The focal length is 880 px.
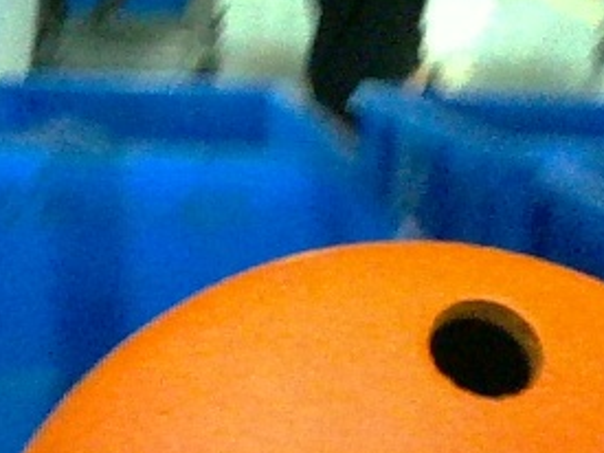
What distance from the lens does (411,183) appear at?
2.867 ft

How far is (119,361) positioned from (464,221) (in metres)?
0.672

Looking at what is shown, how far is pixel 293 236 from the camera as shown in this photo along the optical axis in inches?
24.40

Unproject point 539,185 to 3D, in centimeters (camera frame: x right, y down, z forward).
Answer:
(16.6, -2.7, 65.0)

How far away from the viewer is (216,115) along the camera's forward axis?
3.486 feet

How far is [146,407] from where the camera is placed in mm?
75

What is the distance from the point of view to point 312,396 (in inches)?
2.90

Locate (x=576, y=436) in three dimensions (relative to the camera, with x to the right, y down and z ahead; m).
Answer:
(0.022, 0.017, 0.072)

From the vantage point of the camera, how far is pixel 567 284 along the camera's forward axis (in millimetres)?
87

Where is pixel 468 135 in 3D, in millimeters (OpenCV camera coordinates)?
(131, -71, 725)

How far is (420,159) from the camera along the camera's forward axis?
2.779 feet

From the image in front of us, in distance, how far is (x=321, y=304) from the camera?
0.081 m

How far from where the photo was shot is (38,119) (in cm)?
102.9
